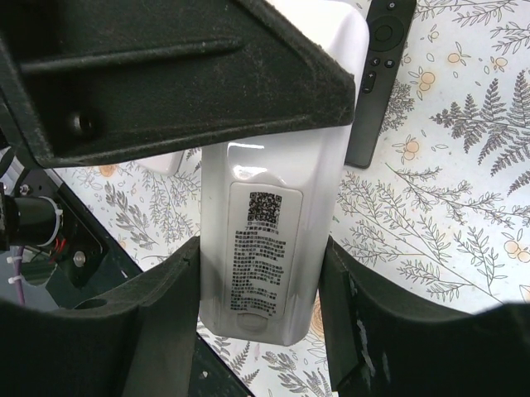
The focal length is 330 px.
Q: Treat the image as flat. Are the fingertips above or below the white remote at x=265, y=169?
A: Below.
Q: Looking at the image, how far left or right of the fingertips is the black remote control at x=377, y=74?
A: 3.8 in right.
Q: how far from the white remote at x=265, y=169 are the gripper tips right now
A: Approximately 2.1 in.
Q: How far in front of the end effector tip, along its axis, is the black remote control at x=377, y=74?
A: Approximately 7.1 in.
